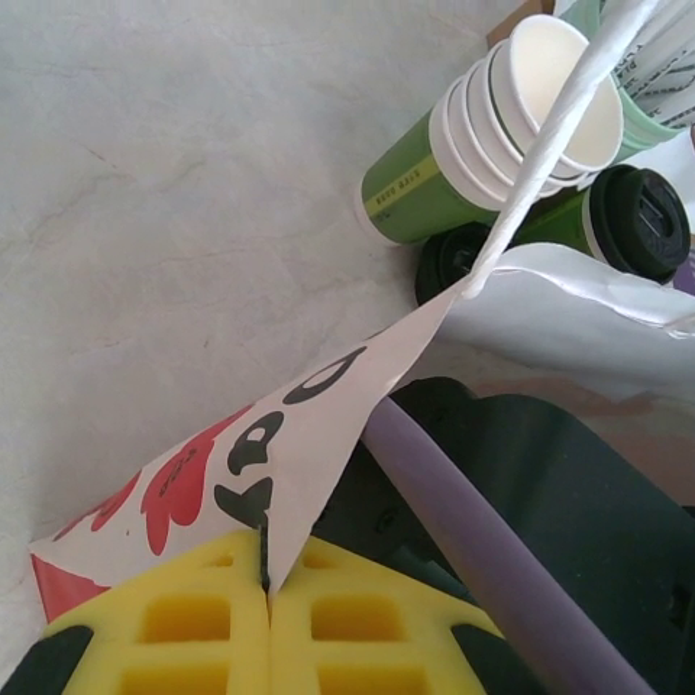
How distant is the black lid at 451,252 from the gripper fingertips, in mm? Reply in plain English.
Measured at the fingertips, my distance to the black lid at 451,252 is 362 mm.
